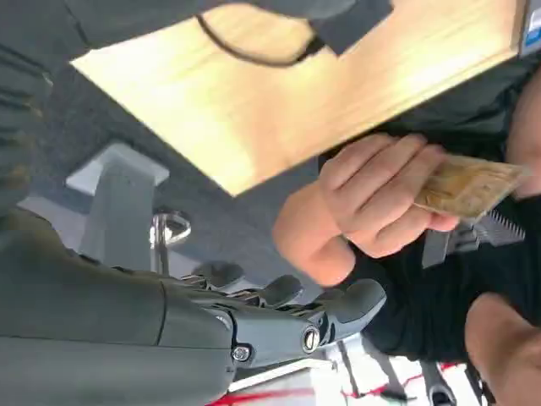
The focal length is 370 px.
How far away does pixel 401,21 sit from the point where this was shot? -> Pixel 401,21 sits about 0.378 meters away.
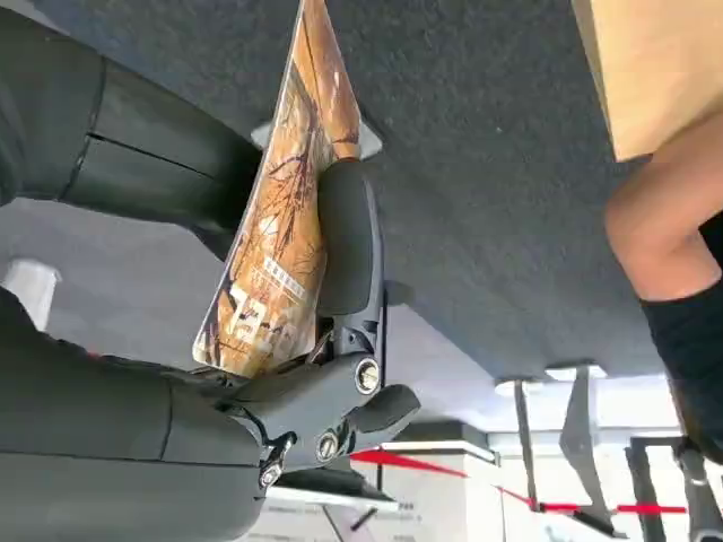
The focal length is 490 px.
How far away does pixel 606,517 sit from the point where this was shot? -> Pixel 606,517 sits about 2.520 meters away.
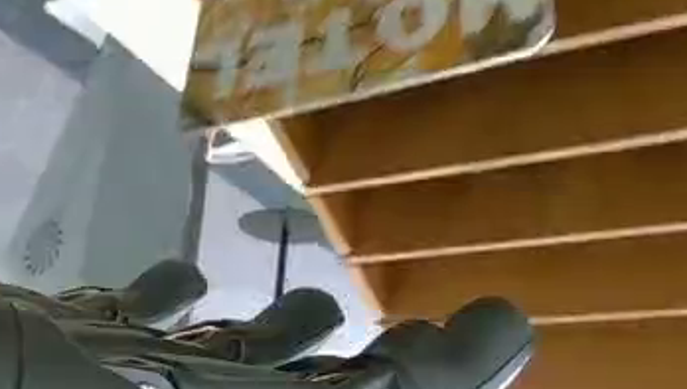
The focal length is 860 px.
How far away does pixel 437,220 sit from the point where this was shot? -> Pixel 437,220 sits about 0.206 meters away.
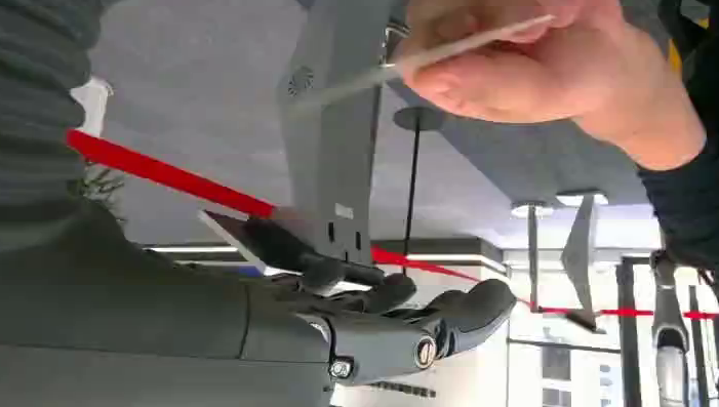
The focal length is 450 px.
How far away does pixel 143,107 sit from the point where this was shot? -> Pixel 143,107 sits about 2.772 meters away.
